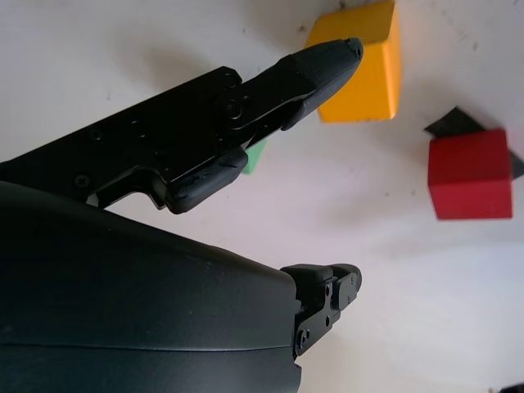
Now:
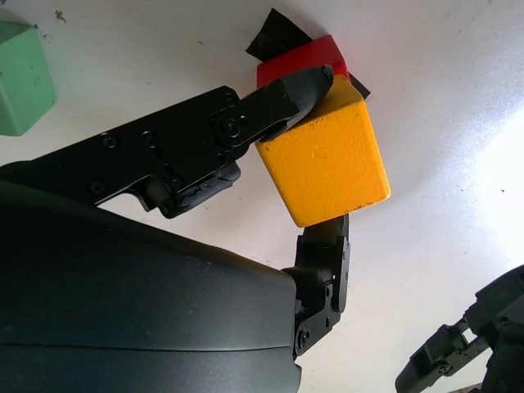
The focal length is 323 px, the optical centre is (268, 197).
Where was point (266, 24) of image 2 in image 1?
[447, 115]
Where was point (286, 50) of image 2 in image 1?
[460, 133]
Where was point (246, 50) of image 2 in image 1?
[424, 129]
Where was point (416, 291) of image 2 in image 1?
out of view
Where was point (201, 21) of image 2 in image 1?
hidden
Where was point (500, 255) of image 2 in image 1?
out of view
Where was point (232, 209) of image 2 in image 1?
[376, 222]
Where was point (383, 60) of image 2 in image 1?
out of view
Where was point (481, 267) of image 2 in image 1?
out of view
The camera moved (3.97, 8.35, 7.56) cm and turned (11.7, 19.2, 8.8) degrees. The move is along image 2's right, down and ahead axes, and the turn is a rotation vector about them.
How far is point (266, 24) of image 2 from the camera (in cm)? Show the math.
Match in image 1: (447, 115)
Lens distortion: small
Corrected for the turn = (447, 115) rotated by (-11.7, -19.2, -8.8) degrees = (313, 173)
Shift in y = 173 - 24 = 149 px
Pixels from centre = 173 - 197 = -24 px
Depth = (focal length * move down - pixels from centre * move ahead) / shift = (323 * 8.35 - (-24) * 7.56) / 149 = (2697.05 - (-181.44)) / 149 = 2878.49 / 149 = 19.3 cm
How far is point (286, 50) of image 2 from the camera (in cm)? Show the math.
Match in image 1: (460, 133)
Lens distortion: small
Corrected for the turn = (460, 133) rotated by (-11.7, -19.2, -8.8) degrees = (326, 187)
Shift in y = 187 - 50 = 137 px
Pixels from centre = 187 - 197 = -10 px
Depth = (focal length * move down - pixels from centre * move ahead) / shift = (323 * 8.35 - (-10) * 7.56) / 137 = (2697.05 - (-75.6)) / 137 = 2772.65 / 137 = 20.2 cm
